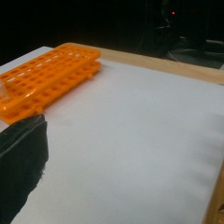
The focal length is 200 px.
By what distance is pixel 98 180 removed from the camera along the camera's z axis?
253 millimetres

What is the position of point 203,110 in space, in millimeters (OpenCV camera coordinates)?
(151, -2, 326)

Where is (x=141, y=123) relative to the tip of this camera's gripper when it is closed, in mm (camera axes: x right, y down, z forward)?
(33, 12, 212)

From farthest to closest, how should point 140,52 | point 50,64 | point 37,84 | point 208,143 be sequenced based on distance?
1. point 140,52
2. point 50,64
3. point 37,84
4. point 208,143

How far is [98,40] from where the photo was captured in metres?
1.646

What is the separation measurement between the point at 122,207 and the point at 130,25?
4.895ft

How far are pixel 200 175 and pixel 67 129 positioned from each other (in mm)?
210

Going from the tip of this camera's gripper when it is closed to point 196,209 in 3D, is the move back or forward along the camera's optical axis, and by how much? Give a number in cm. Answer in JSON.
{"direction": "forward", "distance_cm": 9.7}

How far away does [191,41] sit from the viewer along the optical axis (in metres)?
1.760

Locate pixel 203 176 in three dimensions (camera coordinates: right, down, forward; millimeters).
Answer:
(109, 77, 235)

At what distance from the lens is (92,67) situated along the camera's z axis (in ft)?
1.500

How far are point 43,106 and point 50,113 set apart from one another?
0.108 feet

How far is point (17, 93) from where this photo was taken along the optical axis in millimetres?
355

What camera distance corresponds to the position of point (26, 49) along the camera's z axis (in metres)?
1.274

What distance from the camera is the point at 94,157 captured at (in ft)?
0.928

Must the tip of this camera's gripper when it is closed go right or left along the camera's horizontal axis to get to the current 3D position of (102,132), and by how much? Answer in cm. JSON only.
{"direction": "left", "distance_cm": 2.9}

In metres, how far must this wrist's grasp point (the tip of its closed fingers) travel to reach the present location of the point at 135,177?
0.156

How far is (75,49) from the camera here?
1.593 ft

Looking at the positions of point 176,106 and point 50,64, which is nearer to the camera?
point 176,106

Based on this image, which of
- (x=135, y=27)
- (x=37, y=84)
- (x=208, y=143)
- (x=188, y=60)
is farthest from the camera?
(x=188, y=60)

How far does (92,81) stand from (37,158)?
1.244 ft

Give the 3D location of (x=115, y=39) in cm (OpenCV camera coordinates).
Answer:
(2.8, -57.3, 160.4)

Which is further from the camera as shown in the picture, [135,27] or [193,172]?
[135,27]

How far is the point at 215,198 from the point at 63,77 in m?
0.330

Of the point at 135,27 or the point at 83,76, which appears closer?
the point at 83,76

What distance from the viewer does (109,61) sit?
0.520m

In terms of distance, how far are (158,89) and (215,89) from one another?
0.104 meters
